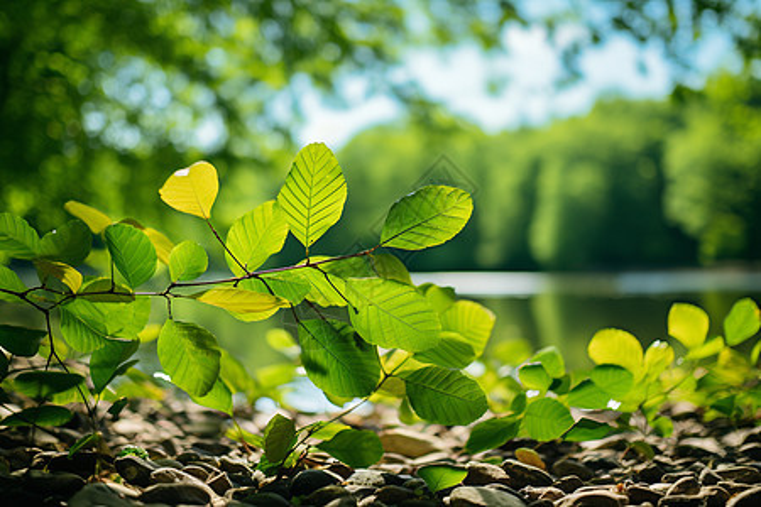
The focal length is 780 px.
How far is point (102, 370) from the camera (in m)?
0.50
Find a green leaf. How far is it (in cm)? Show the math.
Position in the image: (313, 193)
Edge pixels: (306, 249), (320, 144)
Apparent size = √((320 - 306)² + (249 - 144)²) = 106 px
Physical size ≈ 5.9 cm
Distance from the camera = focal length × physical size / apparent size = 780 × 5.9 / 106 = 43.4 cm
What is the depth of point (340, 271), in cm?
44.9
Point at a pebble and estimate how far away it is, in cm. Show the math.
Position in the image: (312, 482)
Edge pixels: (291, 487), (339, 475)
Apparent size = √((339 - 291)² + (487 - 475)²) = 49 px
Physical size ≈ 3.1 cm
Distance from the camera = focal length × physical size / apparent size = 780 × 3.1 / 49 = 49.3 cm
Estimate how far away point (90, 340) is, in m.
0.48
